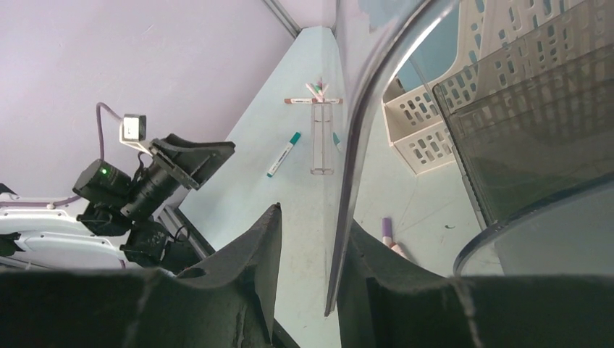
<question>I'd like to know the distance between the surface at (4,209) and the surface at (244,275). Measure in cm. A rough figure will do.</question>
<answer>about 69 cm</answer>
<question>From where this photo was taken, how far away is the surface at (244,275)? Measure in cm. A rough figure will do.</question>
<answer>about 7 cm</answer>
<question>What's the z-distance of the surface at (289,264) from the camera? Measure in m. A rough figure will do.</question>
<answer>about 0.55 m</answer>
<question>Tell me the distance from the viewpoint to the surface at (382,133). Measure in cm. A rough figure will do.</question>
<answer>about 57 cm</answer>
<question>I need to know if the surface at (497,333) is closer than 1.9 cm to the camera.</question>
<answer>no</answer>
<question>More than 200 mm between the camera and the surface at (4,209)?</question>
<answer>yes</answer>
